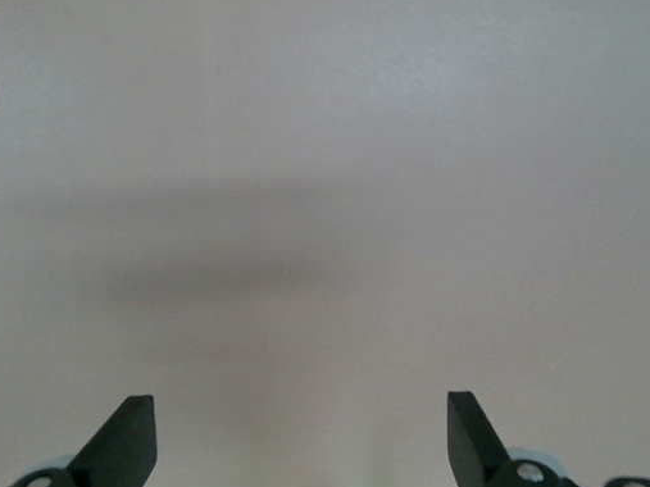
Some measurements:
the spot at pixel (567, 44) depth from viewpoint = 54.9cm
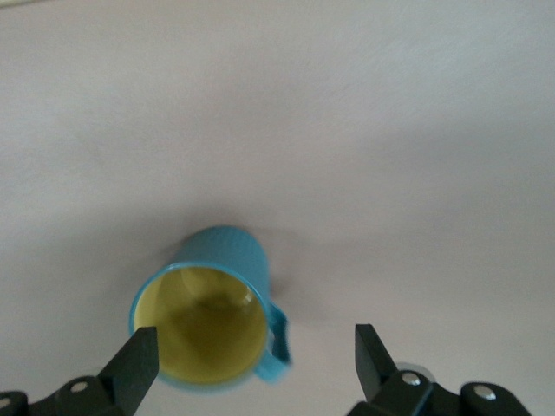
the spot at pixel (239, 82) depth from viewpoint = 25.4cm
